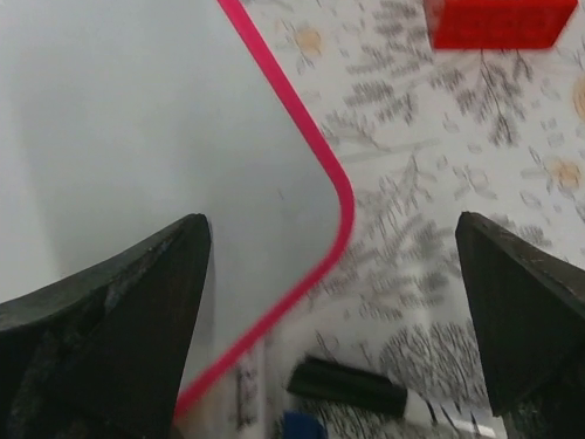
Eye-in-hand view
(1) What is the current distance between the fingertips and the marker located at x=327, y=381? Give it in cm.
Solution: 6.4
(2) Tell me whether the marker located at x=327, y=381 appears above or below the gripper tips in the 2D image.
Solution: below
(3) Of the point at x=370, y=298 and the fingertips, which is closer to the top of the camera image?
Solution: the fingertips
